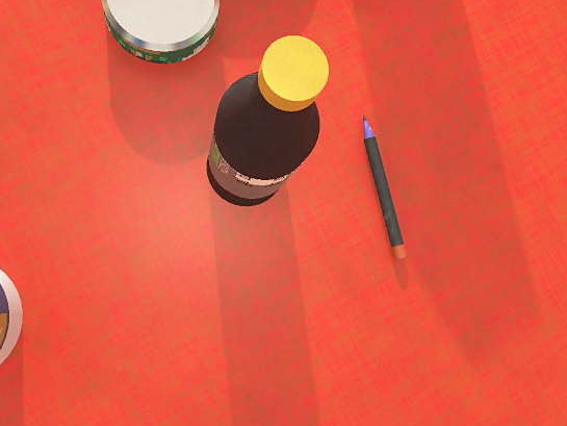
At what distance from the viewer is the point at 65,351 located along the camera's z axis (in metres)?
0.500

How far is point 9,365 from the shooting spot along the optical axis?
493 millimetres

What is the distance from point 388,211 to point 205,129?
0.154 m

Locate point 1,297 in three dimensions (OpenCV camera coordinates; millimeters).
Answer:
(-178, 53, 448)

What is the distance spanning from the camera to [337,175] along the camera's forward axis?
0.546 m

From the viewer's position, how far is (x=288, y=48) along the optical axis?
310 mm

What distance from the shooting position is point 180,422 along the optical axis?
1.657 ft

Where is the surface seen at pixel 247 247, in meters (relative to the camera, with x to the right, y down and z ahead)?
(-0.027, 0.026, 0.528)

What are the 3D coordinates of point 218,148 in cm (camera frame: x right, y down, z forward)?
(-3.8, -3.8, 41.3)

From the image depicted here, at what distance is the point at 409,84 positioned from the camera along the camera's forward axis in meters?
0.565

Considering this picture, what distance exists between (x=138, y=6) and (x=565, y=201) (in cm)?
37.2

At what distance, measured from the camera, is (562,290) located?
0.562 metres

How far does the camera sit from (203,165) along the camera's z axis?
1.744ft

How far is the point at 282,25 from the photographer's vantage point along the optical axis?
1.822 feet
